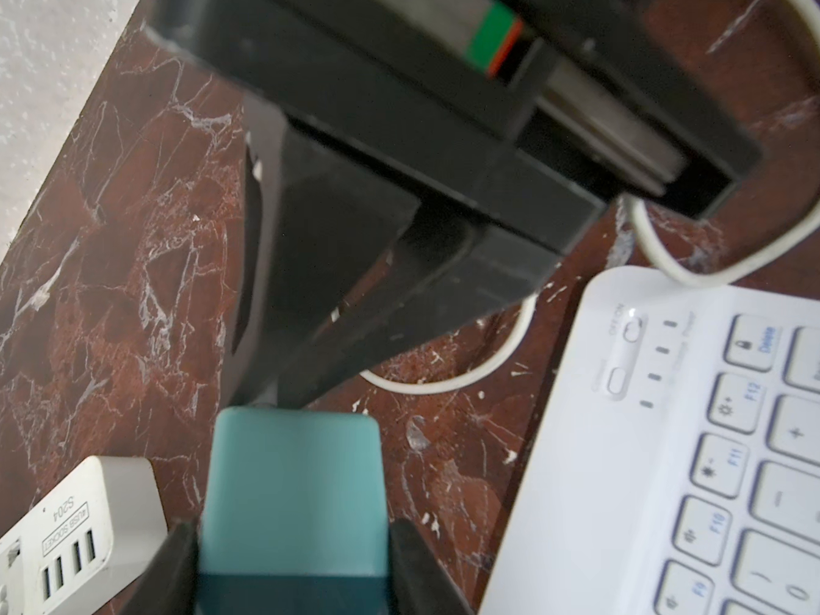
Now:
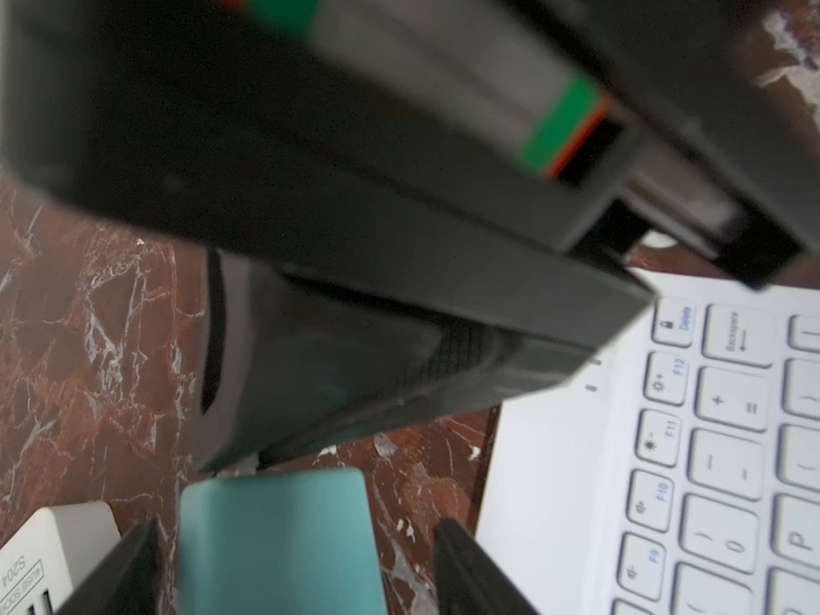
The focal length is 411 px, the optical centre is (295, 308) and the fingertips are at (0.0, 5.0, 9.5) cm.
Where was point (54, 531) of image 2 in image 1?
[100, 478]
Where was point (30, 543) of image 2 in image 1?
[79, 486]
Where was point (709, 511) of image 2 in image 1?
[771, 550]
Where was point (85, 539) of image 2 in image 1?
[127, 490]
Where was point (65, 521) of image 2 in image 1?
[110, 471]
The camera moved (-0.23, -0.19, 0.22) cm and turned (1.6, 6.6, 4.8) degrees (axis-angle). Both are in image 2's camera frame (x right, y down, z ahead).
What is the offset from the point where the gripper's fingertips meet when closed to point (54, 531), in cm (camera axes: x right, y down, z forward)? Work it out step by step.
In image 1: (100, 478)
Lens distortion: small
With the camera's turn undone = (100, 478) rotated by (-1.6, -6.6, -4.8) degrees = (52, 522)
Shift in y = 522 − 531 = -9 px, too small to triangulate
Estimated depth ≈ 17.4 cm
Right of the camera ≈ -10.2 cm
Down from the camera ≈ 8.9 cm
Offset = (right, down, depth) − fingertips = (-10.2, 8.9, 17.4) − (0.0, 5.0, 9.5) = (-10.2, 3.9, 7.9) cm
Would closing now pinch that exact spot? no
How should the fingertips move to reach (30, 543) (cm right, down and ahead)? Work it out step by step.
In image 1: (79, 486)
Lens distortion: small
With the camera's turn undone = (79, 486) rotated by (-1.6, -6.6, -4.8) degrees = (29, 534)
Shift in y = 534 − 543 = -9 px, too small to triangulate
Estimated depth ≈ 17.8 cm
Right of the camera ≈ -11.5 cm
Down from the camera ≈ 9.5 cm
Offset = (right, down, depth) − fingertips = (-11.5, 9.5, 17.8) − (0.0, 5.0, 9.5) = (-11.5, 4.5, 8.3) cm
Would closing now pinch that exact spot? no
